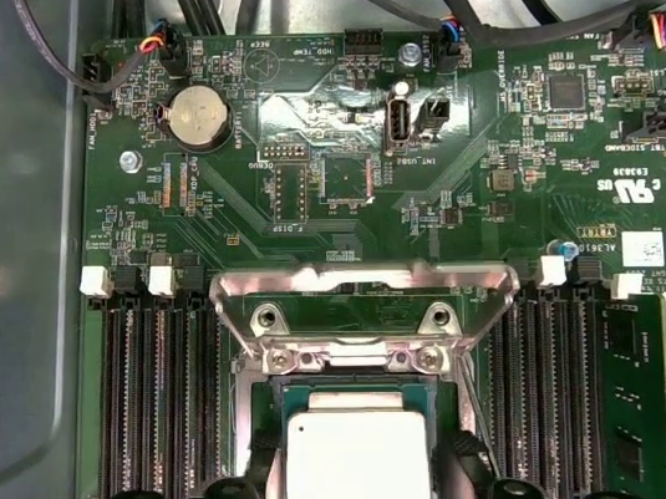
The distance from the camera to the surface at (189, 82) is 16.6 centimeters.
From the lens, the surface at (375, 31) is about 16.2 centimeters away.
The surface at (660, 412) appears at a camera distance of 12.8 centimeters.
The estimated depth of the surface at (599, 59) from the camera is 16.5 centimeters.
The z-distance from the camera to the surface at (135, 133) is 16.5 centimeters.
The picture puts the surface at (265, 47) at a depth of 16.7 centimeters.
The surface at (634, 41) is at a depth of 15.8 centimeters.
